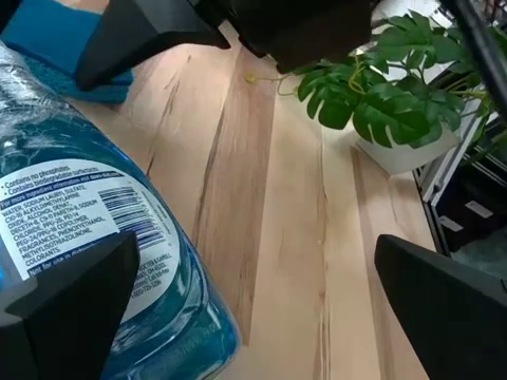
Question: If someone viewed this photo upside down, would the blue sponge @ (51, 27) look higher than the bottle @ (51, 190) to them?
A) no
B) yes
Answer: A

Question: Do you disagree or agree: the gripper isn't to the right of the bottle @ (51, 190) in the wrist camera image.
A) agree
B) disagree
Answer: B

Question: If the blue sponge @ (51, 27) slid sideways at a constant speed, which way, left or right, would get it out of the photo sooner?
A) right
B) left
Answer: B

